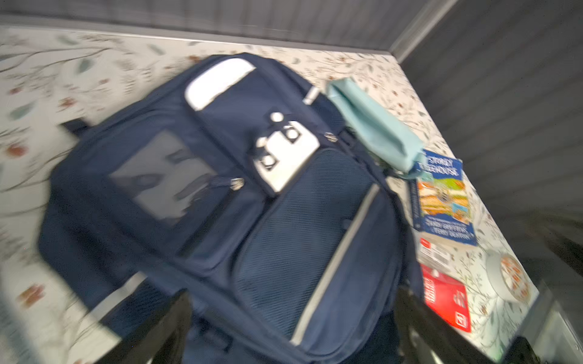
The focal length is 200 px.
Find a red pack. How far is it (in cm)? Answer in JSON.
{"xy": [446, 298], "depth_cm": 36.6}
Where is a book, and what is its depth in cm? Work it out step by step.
Position in the image: (440, 202)
Edges: (429, 151), (446, 243)
Apparent span = sqrt((446 - 429)^2 + (243 - 151)^2) = 94 px
Real span: about 20.0 cm
Depth = focal length * real span / apparent span = 200 * 20.0 / 94 = 42.6 cm
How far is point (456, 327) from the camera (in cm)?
35.3
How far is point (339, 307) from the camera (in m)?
0.239
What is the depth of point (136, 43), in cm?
33.0
